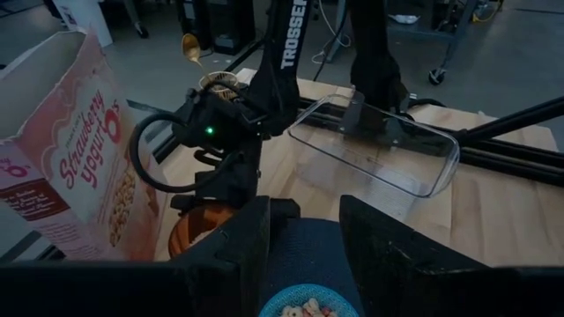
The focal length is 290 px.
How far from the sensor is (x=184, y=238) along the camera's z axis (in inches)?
13.24

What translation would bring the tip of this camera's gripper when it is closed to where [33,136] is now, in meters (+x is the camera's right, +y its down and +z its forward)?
(-0.208, -0.039, 0.113)

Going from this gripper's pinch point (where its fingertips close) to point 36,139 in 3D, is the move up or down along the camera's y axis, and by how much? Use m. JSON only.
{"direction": "up", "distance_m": 0.036}

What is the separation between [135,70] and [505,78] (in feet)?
11.044

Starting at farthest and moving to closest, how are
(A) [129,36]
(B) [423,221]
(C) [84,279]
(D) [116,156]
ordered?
(A) [129,36] > (B) [423,221] > (D) [116,156] > (C) [84,279]

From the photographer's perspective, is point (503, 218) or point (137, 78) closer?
point (503, 218)

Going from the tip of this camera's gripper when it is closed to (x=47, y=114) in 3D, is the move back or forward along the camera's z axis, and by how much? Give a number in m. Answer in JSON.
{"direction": "forward", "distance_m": 0.121}

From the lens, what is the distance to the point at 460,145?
1.772 feet

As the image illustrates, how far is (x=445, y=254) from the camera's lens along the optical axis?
0.208 ft

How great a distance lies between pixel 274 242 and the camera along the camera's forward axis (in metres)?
0.434

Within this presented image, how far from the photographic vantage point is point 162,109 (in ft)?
7.348

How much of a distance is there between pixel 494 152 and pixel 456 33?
2064 mm

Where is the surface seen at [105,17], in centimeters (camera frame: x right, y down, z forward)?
(-209.6, -169.2, 331.6)

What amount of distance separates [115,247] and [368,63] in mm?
461

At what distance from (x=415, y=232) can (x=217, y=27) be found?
3096 millimetres

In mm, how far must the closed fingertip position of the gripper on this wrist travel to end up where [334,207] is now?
386

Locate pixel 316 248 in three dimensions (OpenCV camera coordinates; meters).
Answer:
(0.049, 0.131, 0.426)

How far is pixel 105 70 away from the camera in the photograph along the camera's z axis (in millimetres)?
332

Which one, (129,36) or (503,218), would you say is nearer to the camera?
(503,218)

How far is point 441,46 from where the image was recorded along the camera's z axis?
9.611 feet

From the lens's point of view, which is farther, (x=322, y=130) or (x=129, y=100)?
(x=129, y=100)

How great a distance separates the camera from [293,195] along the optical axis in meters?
0.504

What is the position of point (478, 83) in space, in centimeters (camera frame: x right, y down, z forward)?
(165.2, -66.3, 240.4)

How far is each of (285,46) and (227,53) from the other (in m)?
2.817

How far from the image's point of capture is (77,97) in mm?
264

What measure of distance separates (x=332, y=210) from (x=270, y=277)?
152 millimetres

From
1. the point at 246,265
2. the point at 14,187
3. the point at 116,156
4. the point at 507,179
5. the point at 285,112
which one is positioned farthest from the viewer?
the point at 507,179
